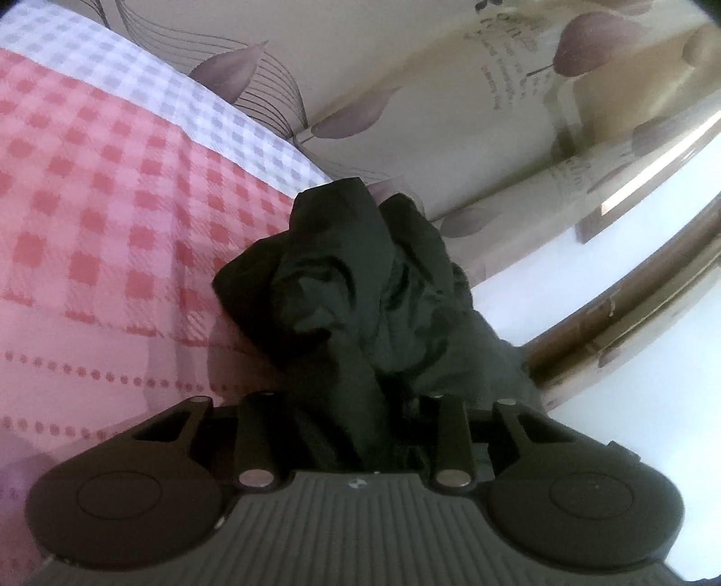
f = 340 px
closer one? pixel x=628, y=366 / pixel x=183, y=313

pixel x=183, y=313

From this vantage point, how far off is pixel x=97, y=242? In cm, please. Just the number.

10.6

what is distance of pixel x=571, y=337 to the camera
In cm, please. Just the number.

126.8

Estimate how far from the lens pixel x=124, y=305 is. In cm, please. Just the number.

10.6

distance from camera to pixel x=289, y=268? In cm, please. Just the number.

11.5

